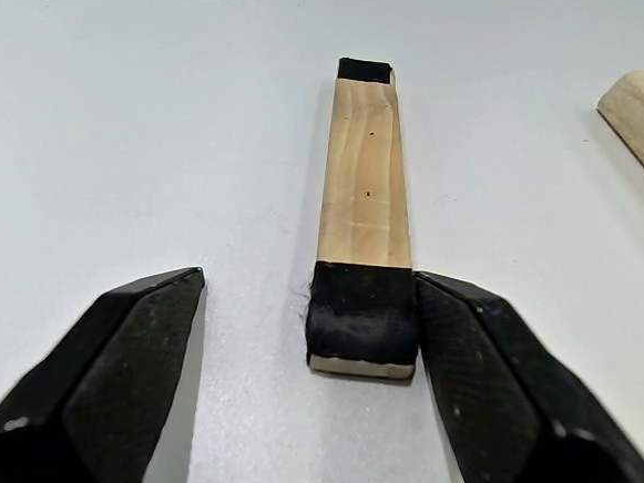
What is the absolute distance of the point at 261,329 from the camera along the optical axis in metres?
0.094

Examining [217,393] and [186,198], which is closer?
[217,393]

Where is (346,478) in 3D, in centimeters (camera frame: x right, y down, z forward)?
(0.6, 5.5, 7.4)

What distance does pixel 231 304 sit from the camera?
0.097m

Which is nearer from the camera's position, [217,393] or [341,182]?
[217,393]

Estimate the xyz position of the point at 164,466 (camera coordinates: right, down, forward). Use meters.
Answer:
(-0.036, 0.052, 0.073)

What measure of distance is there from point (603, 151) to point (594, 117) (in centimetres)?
2.3

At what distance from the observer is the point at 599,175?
0.458 ft

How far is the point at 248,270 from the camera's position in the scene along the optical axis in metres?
0.104

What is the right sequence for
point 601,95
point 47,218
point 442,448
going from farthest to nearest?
point 601,95
point 47,218
point 442,448

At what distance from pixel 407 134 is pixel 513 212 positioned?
0.051 m

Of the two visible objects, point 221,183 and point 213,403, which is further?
point 221,183

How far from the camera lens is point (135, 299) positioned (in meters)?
0.067

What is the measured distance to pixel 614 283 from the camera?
4.28 inches

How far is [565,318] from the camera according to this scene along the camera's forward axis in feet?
0.329

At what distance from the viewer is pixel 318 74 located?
162mm

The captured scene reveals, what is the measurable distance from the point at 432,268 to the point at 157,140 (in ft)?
0.370

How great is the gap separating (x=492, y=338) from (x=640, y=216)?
0.378 ft

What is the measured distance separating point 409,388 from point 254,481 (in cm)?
4.4

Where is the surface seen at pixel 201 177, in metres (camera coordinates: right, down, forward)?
(-0.044, -0.023, 0.123)

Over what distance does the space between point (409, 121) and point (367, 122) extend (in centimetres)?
2.6

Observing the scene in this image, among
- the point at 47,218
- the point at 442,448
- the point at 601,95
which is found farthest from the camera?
the point at 601,95

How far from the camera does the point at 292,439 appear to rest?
3.08 inches
